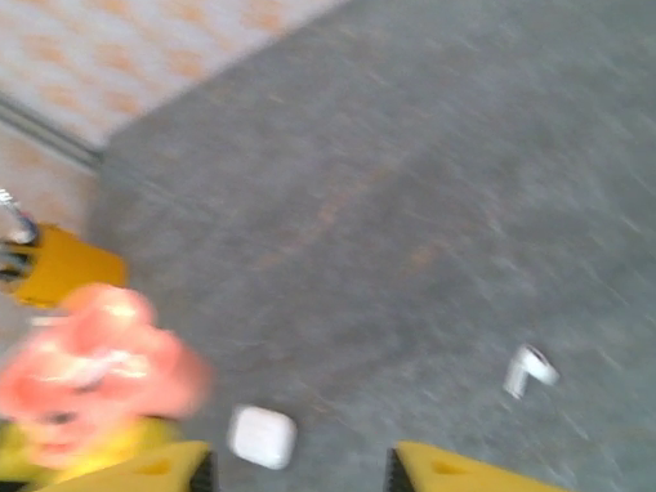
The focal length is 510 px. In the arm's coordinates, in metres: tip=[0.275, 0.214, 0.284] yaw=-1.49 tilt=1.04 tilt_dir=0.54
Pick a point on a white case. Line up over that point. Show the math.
White case: at (263, 435)
Going straight down, the gripper lands at: (587, 490)
Error right in the picture ≈ -0.230 m
Error up in the picture ≈ 0.047 m
Picture right, in the arm's axes = (cos(yaw), sin(yaw)) = (cos(-1.49), sin(-1.49)) = (0.081, -0.997)
Picture up, in the arm's axes = (-sin(yaw), cos(yaw)) = (0.997, 0.081)
Move = error right × picture right + error up × picture up = -0.230 × (0.081, -0.997) + 0.047 × (0.997, 0.081) = (0.028, 0.233) m
Goal = tip + move = (0.275, 0.214) + (0.028, 0.233) = (0.303, 0.447) m
Length of the move = √(0.028² + 0.233²) = 0.235 m
Lined up to begin with (within 0.02 m)? 0.235 ≥ 0.02, so no
